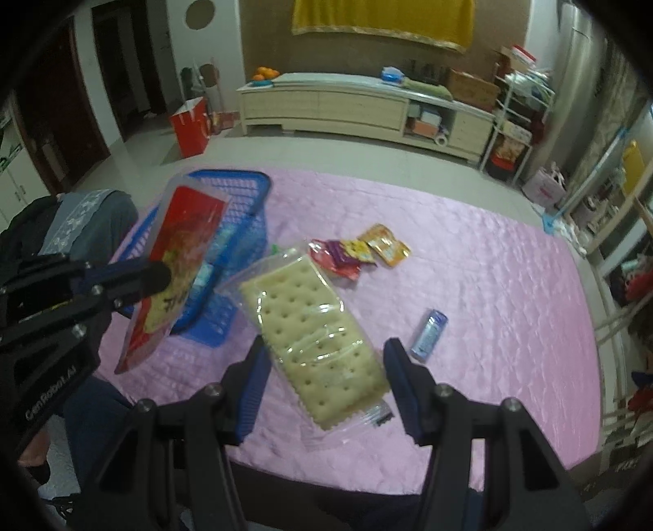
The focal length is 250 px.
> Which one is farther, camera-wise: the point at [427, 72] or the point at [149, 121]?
the point at [149, 121]
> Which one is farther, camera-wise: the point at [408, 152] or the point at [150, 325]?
the point at [408, 152]
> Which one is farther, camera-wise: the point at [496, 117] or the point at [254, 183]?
the point at [496, 117]
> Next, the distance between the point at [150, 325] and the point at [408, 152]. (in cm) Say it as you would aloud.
one hundred seventy-four centimetres
